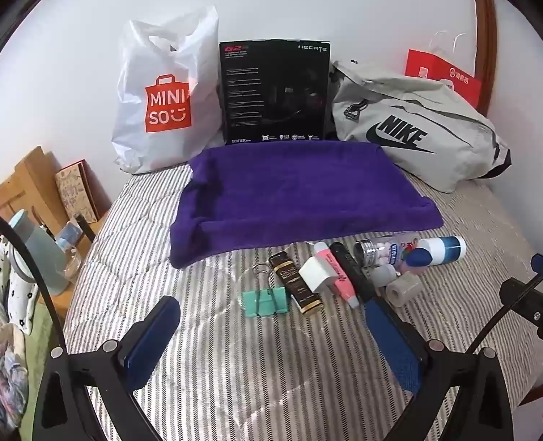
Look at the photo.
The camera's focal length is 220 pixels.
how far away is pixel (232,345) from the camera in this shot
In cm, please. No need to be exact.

Its depth is about 18 cm.

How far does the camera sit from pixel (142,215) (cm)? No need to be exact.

32 cm.

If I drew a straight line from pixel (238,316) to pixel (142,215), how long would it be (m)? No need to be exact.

It comes to 0.24 m.

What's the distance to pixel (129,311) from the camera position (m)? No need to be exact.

Looks like 0.20 m.

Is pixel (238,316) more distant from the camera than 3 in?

yes

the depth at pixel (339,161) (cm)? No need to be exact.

I'd estimate 40 cm.

